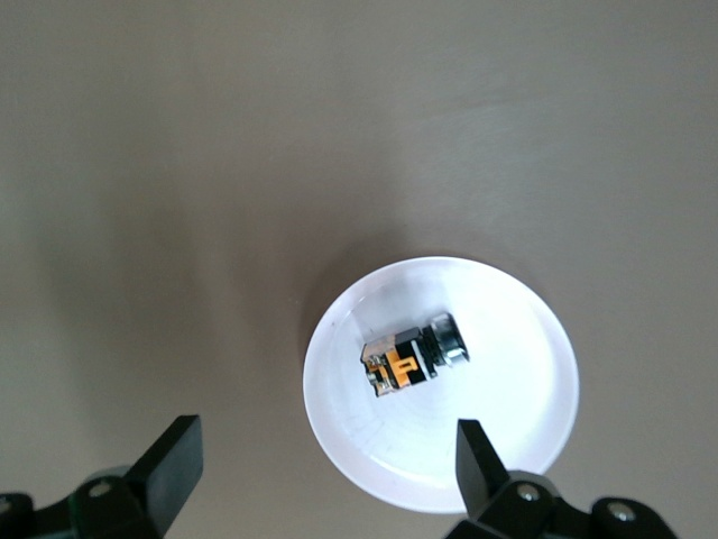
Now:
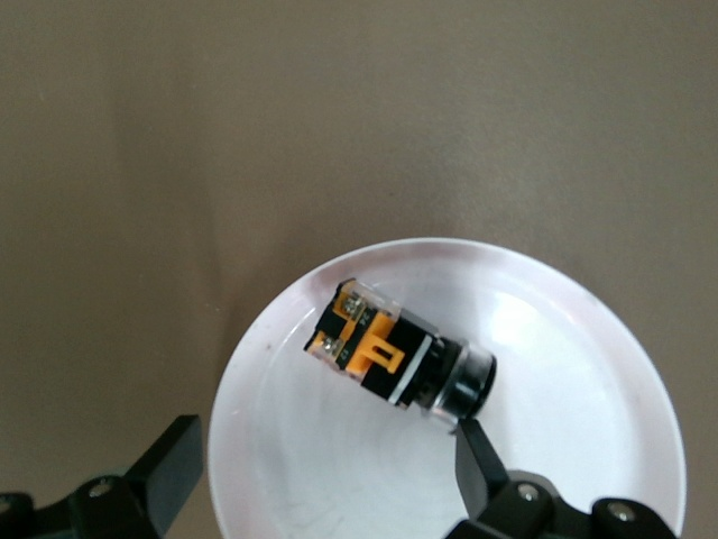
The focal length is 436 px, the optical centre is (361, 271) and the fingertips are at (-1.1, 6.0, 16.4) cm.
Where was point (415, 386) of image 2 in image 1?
[430, 360]
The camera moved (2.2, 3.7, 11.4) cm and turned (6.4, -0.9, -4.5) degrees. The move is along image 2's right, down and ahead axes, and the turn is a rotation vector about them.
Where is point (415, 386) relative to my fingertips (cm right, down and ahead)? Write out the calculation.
Same point in image 1: (430, 360)
Lens distortion: too large to triangulate
Estimated depth ≈ 15.2 cm
Right of the camera = (x - centre x) * depth / focal length = (415 - 361) * 15.2 / 436 = 1.9 cm
Down from the camera = (y - centre y) * depth / focal length = (386 - 271) * 15.2 / 436 = 4.0 cm
Offset = (right, down, depth) - fingertips = (1.9, 4.0, 15.2) - (-1.1, 6.0, 16.4) = (3.0, -2.0, -1.2) cm
Would closing now pinch that exact spot? no
